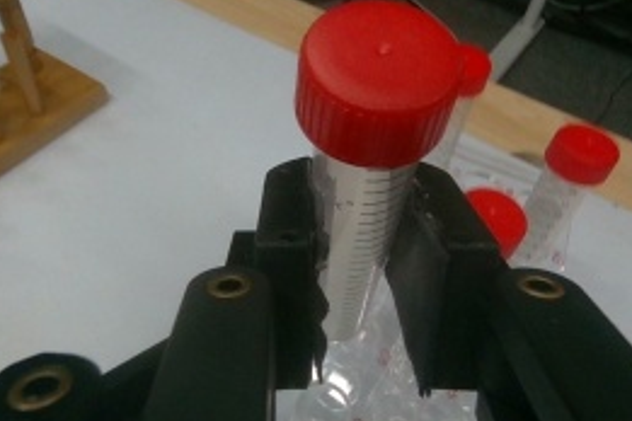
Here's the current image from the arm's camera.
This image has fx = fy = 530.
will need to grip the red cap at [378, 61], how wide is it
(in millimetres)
It measures about 16 millimetres.
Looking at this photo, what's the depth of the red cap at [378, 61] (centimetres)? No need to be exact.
Maybe 5 centimetres.
